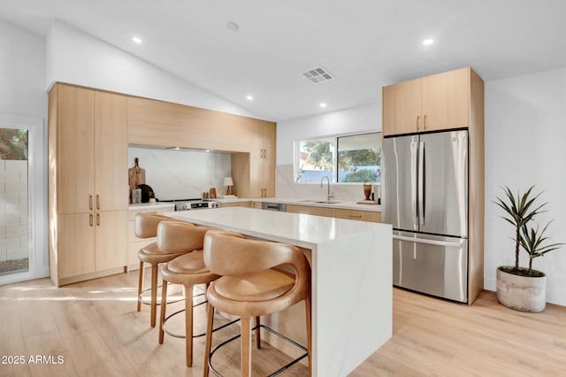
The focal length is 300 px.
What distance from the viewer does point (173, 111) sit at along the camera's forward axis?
4336 mm

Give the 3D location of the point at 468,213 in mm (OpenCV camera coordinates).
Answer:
(1808, 246, 2889)

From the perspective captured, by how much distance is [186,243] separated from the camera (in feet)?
6.61

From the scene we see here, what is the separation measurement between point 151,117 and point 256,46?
182 centimetres

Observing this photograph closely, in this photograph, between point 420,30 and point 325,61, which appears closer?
point 420,30

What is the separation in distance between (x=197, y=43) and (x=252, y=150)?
2235 millimetres

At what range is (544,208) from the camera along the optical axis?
298cm

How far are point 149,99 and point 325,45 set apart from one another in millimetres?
2504

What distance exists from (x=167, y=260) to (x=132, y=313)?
0.80 metres

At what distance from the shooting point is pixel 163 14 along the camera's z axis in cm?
300

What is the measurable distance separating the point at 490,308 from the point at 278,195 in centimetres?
373

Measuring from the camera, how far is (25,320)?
8.46 ft

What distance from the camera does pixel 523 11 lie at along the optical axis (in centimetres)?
226

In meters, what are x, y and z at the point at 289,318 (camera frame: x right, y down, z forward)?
(0.05, 0.90, 2.05)

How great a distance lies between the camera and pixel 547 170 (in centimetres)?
295

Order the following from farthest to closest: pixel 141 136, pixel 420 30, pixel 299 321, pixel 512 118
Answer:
pixel 141 136 → pixel 512 118 → pixel 420 30 → pixel 299 321

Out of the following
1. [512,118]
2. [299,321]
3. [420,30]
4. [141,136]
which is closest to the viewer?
[299,321]

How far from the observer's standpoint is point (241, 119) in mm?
5215

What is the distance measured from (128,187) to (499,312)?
14.6ft

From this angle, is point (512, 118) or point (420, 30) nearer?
point (420, 30)

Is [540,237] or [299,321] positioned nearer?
[299,321]

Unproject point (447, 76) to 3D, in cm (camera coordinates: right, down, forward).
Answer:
(166, -112, 298)

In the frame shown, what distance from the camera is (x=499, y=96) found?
3.21m
